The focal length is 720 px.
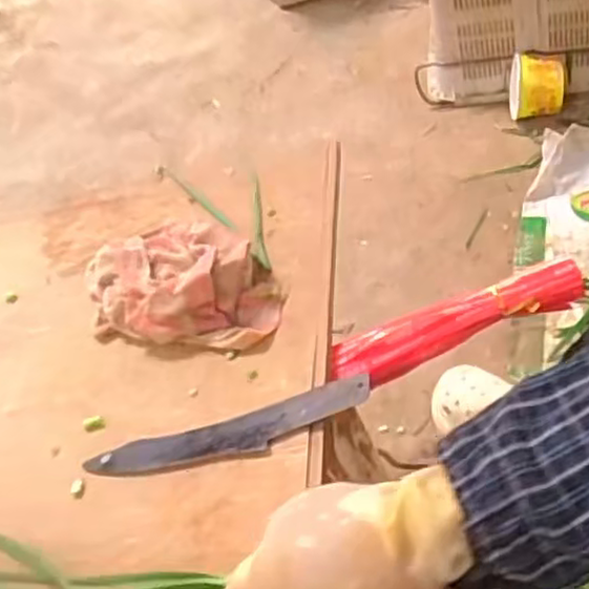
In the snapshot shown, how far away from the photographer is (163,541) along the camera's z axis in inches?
20.71

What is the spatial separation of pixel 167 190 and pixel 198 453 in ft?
1.15

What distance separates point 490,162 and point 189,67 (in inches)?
34.88

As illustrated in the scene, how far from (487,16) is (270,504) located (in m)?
1.20

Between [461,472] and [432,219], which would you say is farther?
[432,219]

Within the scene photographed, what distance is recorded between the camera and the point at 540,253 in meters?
1.13

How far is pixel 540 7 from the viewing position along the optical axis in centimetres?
136.6

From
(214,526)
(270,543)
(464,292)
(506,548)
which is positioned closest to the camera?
(506,548)

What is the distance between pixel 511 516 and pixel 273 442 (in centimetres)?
25.4

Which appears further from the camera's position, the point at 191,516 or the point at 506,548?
the point at 191,516

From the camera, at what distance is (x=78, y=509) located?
571mm

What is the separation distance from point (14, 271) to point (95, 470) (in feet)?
1.00

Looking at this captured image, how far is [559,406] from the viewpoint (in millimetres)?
352

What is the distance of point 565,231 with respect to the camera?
1150 millimetres

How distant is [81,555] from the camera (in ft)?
1.77

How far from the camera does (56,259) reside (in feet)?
2.65

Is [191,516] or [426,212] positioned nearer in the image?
[191,516]

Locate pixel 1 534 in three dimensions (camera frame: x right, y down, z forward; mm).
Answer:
(-198, 166, 579)

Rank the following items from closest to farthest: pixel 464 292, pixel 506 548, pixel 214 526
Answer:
pixel 506 548
pixel 214 526
pixel 464 292

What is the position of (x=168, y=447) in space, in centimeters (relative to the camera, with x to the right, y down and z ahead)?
(-8.7, 11.2, 57.9)

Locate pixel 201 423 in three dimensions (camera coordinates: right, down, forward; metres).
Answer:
(-0.066, 0.097, 0.592)

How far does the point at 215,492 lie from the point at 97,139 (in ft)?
4.47

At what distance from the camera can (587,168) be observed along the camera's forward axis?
1.24 m
